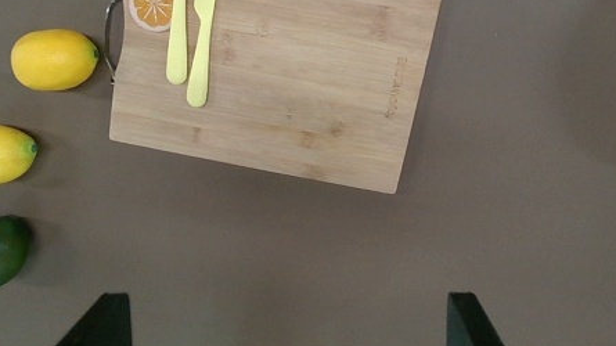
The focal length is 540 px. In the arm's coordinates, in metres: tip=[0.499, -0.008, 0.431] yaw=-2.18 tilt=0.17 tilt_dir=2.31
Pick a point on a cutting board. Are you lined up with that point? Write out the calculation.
Cutting board: at (321, 40)
Going straight down, the gripper lands at: (329, 59)
Offset right in the picture ≈ -0.008 m
Offset up in the picture ≈ 0.020 m
Picture right, in the arm's axes = (cos(yaw), sin(yaw)) = (cos(-2.18), sin(-2.18)) = (-0.572, -0.820)
Picture up, in the arm's axes = (-sin(yaw), cos(yaw)) = (0.820, -0.572)
Move = offset right × picture right + offset up × picture up = -0.008 × (-0.572, -0.820) + 0.020 × (0.820, -0.572) = (0.021, -0.005) m
New position = tip + move = (0.499, -0.008) + (0.021, -0.005) = (0.520, -0.013) m
Length of the move = √(0.021² + (-0.005)²) = 0.022 m
Lined up (within 0.02 m)? 0.022 ≥ 0.02, so no
